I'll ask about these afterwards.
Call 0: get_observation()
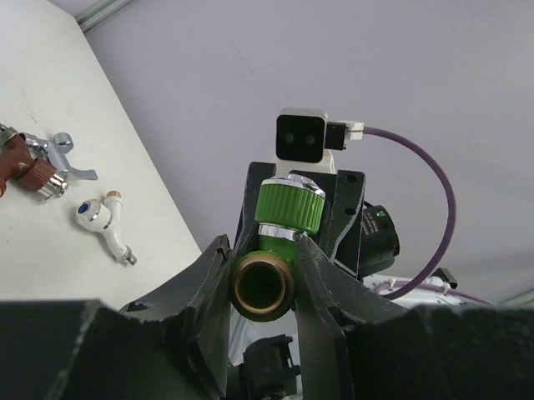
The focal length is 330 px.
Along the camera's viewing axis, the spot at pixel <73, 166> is 0.468m out.
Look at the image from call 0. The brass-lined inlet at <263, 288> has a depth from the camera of 0.123m.
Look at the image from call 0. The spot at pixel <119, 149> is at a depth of 0.620m.
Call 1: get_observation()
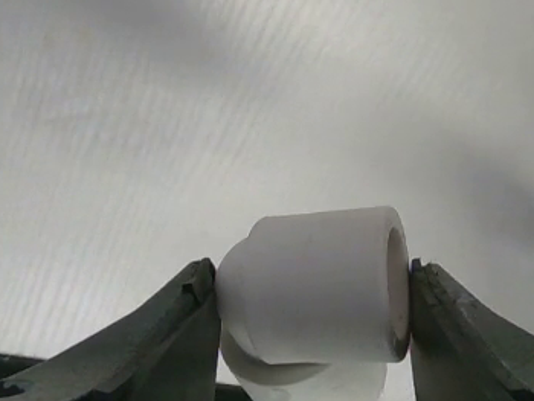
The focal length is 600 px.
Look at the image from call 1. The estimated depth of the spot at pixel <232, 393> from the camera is 0.323m.
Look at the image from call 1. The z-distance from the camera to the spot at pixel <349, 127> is 0.258m.
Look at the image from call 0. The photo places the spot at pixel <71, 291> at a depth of 0.365m.
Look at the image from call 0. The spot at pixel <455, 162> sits 0.711m from the camera.
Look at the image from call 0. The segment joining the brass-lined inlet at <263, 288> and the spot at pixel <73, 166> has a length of 0.453m.
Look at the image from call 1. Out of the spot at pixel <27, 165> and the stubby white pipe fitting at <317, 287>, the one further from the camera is the spot at pixel <27, 165>.
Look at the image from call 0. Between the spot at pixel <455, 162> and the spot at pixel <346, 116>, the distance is 0.260m.
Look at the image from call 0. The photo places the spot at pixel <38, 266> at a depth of 0.341m.
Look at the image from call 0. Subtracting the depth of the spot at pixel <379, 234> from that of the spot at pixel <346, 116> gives 0.413m.
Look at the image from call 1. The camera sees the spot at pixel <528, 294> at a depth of 0.348m.
